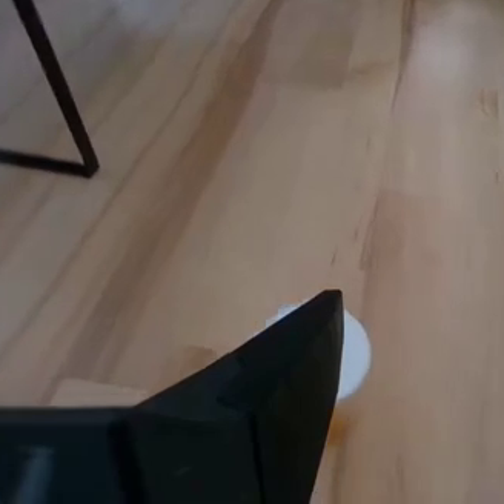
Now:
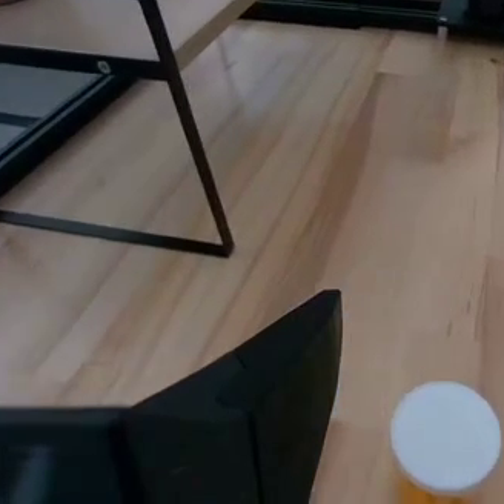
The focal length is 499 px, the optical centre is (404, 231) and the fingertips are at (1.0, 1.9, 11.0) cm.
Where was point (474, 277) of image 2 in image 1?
[363, 208]
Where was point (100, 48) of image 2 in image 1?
out of view
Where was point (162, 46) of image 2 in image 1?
out of view
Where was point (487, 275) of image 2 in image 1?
[378, 208]
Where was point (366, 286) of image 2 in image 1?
[247, 214]
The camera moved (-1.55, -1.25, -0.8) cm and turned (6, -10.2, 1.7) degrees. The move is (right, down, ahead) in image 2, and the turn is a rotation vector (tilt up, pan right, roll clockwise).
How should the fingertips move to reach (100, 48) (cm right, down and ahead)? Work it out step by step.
Match in image 1: out of view, so can't triangulate
Estimated depth ≈ 26.1 cm
Right of the camera ≈ -16.1 cm
Down from the camera ≈ -9.7 cm
From the fingertips = (right, down, depth) - fingertips = (-16.1, -9.7, 26.1) - (1.0, 1.9, 11.0) = (-17.1, -11.6, 15.1) cm
Between the fingers? no
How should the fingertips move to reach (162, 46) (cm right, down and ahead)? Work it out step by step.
Match in image 1: out of view, so can't triangulate
Estimated depth ≈ 25.0 cm
Right of the camera ≈ -12.3 cm
Down from the camera ≈ -9.4 cm
From the fingertips = (right, down, depth) - fingertips = (-12.3, -9.4, 25.0) - (1.0, 1.9, 11.0) = (-13.3, -11.3, 14.0) cm
Between the fingers? no
